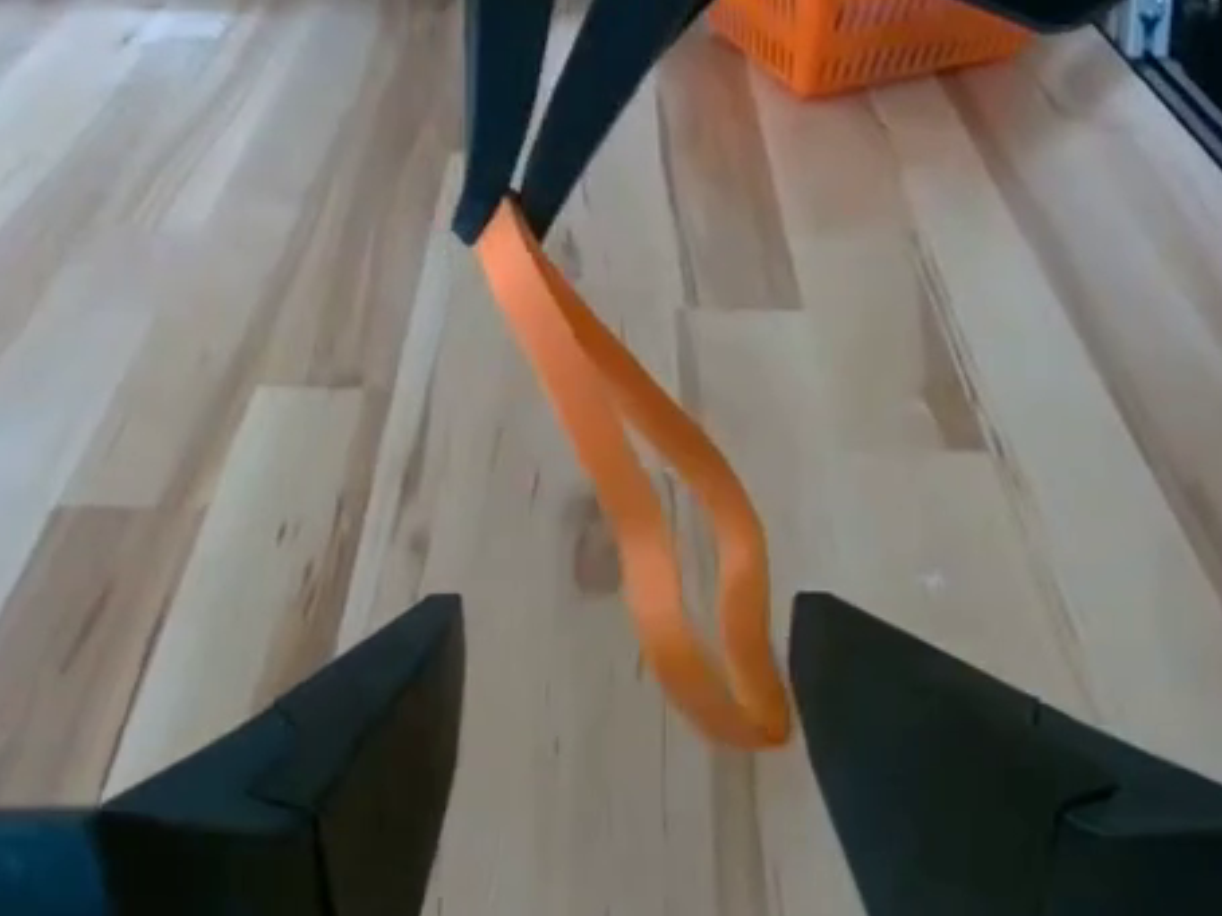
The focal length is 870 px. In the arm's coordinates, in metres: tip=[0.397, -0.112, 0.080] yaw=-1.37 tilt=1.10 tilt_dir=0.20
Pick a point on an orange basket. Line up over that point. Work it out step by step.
Orange basket: at (836, 44)
Going straight down, the gripper lands at: (613, 879)
Error right in the image ≈ 0.107 m
Error up in the image ≈ 0.324 m
Image right, in the arm's axes = (cos(yaw), sin(yaw)) = (cos(-1.37), sin(-1.37)) = (0.199, -0.980)
Image up, in the arm's axes = (-sin(yaw), cos(yaw)) = (0.980, 0.199)
Move = error right × image right + error up × image up = 0.107 × (0.199, -0.980) + 0.324 × (0.980, 0.199) = (0.339, -0.040) m
New position = tip + move = (0.397, -0.112) + (0.339, -0.040) = (0.736, -0.152) m
Length of the move = √(0.339² + (-0.040)²) = 0.341 m
Lined up already (within 0.02 m)? 0.341 ≥ 0.02, so no
